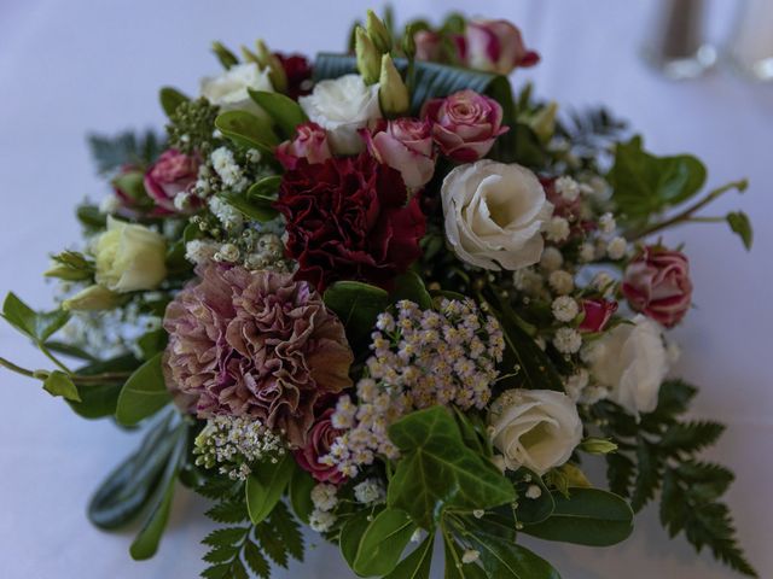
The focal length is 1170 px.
Prompt: dist the dusty pink carnation at [255, 349] to the red carnation at [349, 221]? No need to be exact.
Response: approx. 60 millimetres

Prompt: What's the camera depth reading for the spot at [382, 180]? No need to be exact.
Response: approx. 453 millimetres

Prompt: Does the dusty pink carnation at [255, 349] fall at a range of less than 700 millimetres from the camera?
Response: yep

